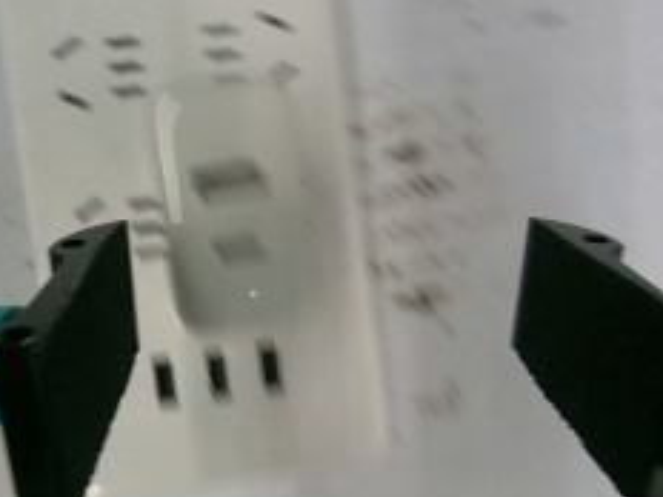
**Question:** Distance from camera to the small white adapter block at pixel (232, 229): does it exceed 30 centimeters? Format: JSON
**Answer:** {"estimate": false}

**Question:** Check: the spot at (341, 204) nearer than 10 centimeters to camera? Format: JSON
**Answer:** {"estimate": false}

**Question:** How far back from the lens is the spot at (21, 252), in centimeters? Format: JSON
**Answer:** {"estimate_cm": 18.0}

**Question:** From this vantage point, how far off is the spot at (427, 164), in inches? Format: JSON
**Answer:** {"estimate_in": 7.7}

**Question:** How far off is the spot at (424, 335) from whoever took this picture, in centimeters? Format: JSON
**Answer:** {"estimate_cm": 19.6}

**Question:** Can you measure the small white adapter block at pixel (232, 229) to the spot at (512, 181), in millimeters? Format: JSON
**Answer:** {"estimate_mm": 92}

